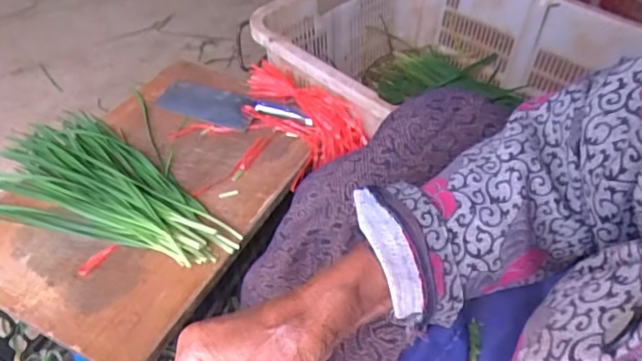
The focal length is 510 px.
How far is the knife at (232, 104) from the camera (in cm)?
86.1
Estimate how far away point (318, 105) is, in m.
0.819
